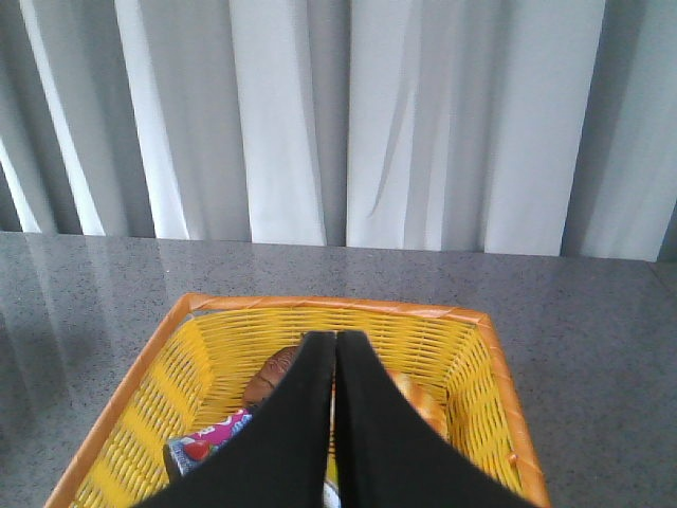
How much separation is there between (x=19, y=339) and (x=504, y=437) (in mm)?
476

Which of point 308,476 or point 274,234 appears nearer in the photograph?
point 308,476

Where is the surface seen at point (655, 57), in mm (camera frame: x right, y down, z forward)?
(336, -193, 550)

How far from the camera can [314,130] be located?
624 mm

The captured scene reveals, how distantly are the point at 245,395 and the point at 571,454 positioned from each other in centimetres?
26.8

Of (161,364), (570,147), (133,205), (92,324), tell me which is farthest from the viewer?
(133,205)

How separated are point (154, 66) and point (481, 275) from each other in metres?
0.461

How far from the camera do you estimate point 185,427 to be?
0.427 metres

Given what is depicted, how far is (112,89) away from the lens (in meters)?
0.652

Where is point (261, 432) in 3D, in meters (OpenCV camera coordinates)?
(-0.010, 0.027, 0.073)

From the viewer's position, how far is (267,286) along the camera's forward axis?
62.3cm

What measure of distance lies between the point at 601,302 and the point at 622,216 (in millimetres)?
123

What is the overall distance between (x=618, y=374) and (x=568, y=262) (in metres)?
0.197

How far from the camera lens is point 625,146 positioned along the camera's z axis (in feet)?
1.979

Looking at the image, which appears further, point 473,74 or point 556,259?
point 556,259

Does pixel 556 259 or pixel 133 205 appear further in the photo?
pixel 133 205

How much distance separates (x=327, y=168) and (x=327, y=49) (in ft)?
0.475

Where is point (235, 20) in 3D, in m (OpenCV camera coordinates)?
(-0.109, -0.242, 0.575)

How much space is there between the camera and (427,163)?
0.638 m

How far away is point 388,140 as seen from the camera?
61.6cm

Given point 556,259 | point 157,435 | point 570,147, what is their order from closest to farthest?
point 157,435
point 570,147
point 556,259

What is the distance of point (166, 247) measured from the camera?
2.287 feet

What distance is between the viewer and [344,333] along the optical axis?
11.2cm
